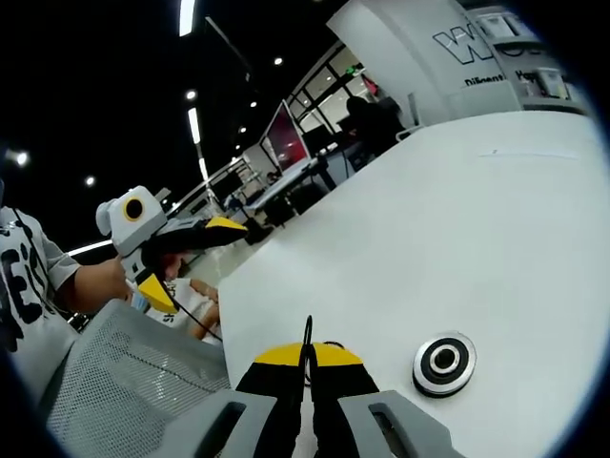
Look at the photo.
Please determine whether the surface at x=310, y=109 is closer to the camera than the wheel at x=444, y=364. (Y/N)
N.

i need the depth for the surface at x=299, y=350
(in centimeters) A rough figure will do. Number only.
9

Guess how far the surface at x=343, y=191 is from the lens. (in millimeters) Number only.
568

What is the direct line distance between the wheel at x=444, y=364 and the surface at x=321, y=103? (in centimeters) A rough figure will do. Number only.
449

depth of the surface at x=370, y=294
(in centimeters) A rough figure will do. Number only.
20

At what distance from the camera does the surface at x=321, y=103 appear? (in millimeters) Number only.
3461

